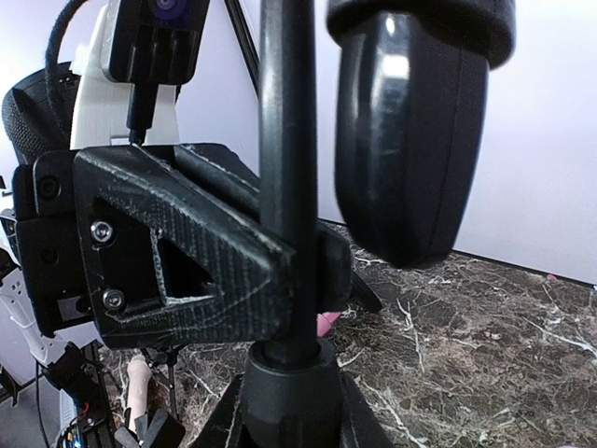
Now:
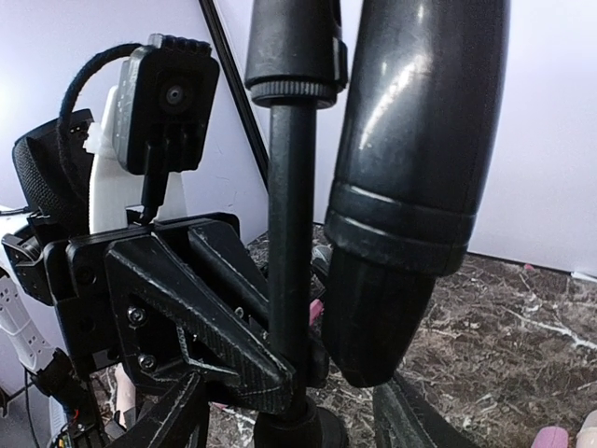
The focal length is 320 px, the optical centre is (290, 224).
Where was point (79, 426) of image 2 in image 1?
[89, 420]
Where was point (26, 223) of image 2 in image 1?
hidden
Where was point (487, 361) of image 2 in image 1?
[507, 374]
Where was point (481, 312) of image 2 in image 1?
[503, 322]
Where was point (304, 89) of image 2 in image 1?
moved
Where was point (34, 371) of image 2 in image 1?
[45, 365]
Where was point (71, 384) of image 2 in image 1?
[82, 377]
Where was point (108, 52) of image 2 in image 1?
moved
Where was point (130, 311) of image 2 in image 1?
moved
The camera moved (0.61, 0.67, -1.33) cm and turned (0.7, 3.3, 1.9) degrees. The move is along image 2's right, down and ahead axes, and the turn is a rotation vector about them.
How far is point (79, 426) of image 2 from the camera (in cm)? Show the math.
Same point in image 1: (89, 420)
Lens distortion: too large to triangulate
Estimated depth ≈ 42.5 cm
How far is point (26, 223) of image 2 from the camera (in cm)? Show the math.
Same point in image 1: hidden, so can't triangulate
Estimated depth ≈ 21.8 cm
